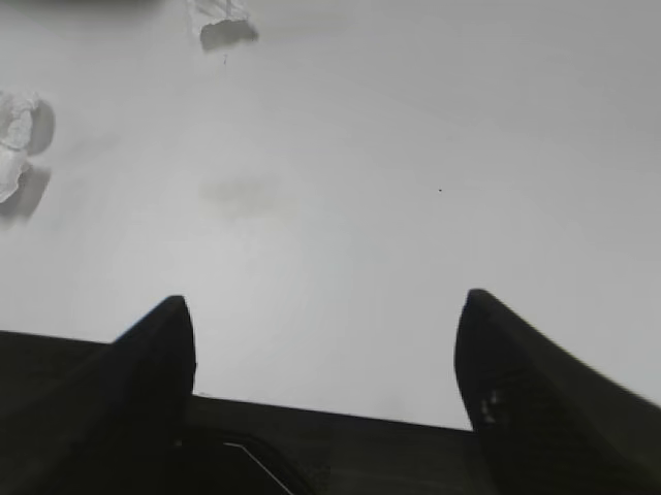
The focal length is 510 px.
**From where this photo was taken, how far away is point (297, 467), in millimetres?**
The depth is 295 mm.

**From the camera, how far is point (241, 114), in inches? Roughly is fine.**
Approximately 15 in.

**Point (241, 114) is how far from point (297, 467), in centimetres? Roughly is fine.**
I get 24 cm.

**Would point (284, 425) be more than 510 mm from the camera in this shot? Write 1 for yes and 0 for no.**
0

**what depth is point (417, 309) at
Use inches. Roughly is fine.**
Estimated at 12 in.

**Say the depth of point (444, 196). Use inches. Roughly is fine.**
Roughly 13 in from the viewpoint.

